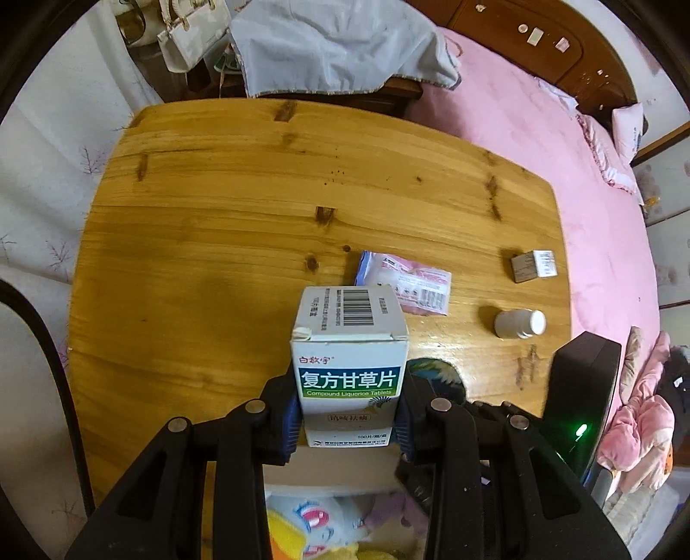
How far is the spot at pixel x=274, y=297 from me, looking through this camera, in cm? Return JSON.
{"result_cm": 21.9}
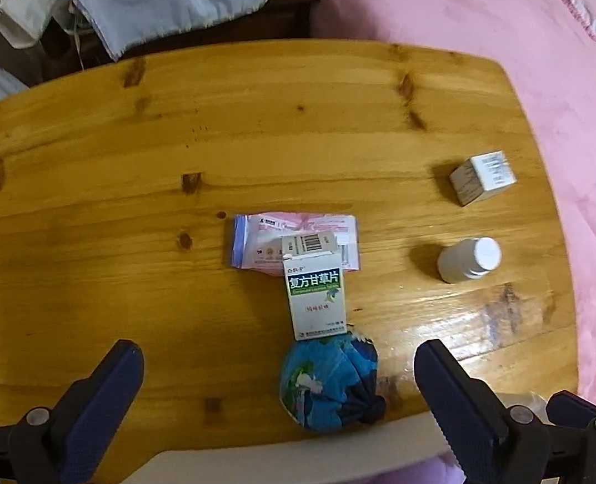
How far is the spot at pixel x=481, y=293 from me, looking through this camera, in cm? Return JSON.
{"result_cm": 26.4}
